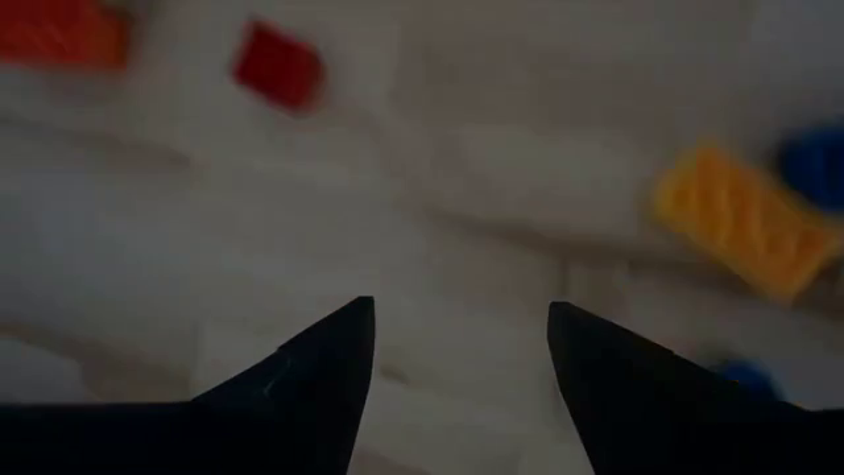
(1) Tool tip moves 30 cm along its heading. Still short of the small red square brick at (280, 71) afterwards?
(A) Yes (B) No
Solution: (B)
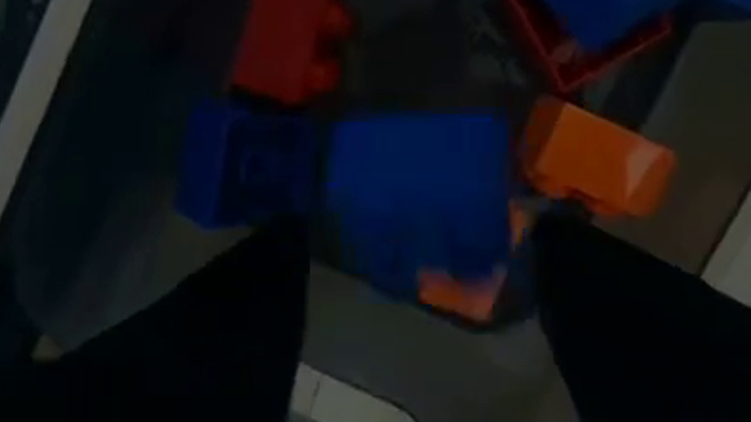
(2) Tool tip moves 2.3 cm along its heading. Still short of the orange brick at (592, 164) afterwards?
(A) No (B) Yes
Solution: (B)
